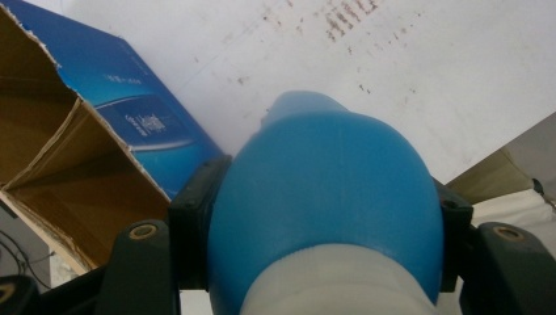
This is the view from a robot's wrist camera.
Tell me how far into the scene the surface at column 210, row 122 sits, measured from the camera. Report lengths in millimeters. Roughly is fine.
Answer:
355
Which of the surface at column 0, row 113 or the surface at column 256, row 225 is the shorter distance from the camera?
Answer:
surface at column 256, row 225
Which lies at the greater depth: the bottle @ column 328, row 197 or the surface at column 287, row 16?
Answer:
surface at column 287, row 16
